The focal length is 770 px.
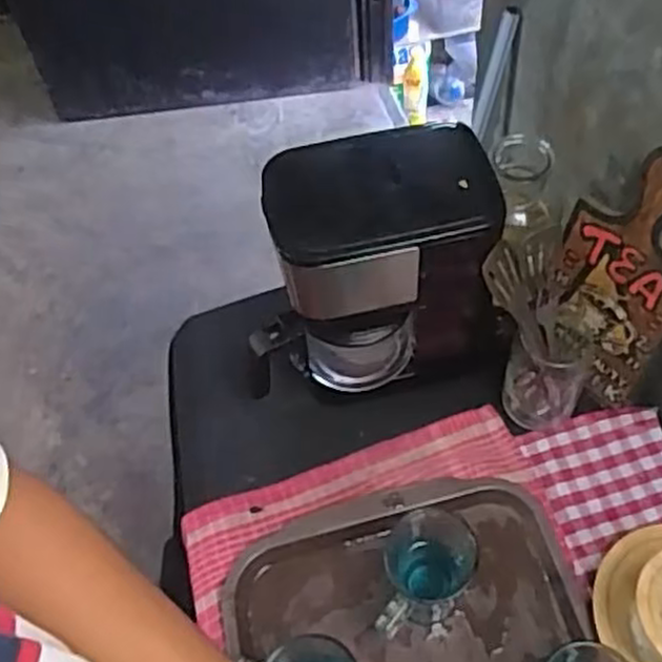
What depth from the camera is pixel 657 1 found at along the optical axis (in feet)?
2.079

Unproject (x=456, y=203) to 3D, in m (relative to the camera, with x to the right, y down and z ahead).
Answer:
(0.108, -0.110, 0.644)

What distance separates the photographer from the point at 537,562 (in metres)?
0.722

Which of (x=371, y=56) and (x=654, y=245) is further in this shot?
(x=371, y=56)

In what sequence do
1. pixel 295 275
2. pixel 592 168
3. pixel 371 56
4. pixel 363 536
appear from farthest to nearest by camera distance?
pixel 371 56 → pixel 592 168 → pixel 363 536 → pixel 295 275

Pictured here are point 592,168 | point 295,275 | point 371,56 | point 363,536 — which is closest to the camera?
point 295,275

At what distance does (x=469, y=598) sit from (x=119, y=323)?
1252 millimetres

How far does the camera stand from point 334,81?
7.179 ft

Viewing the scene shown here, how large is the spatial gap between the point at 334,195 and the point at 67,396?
124.2cm

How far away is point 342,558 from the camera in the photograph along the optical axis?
0.739 meters

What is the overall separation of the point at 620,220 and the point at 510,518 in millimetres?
302

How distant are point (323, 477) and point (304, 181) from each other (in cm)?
30.1

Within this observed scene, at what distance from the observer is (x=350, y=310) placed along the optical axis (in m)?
0.694

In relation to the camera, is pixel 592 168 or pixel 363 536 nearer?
pixel 363 536

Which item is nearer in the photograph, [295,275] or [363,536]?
[295,275]

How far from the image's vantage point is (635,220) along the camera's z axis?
68.7 centimetres

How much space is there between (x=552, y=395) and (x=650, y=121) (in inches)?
11.34

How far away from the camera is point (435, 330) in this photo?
882 mm

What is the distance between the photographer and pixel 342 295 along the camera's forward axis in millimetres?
675

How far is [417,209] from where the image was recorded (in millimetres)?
642

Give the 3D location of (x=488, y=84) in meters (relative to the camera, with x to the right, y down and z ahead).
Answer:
(0.215, -0.337, 1.013)

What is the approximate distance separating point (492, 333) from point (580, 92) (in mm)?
284

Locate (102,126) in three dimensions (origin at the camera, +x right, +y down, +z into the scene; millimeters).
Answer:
(-635, -583, 2182)
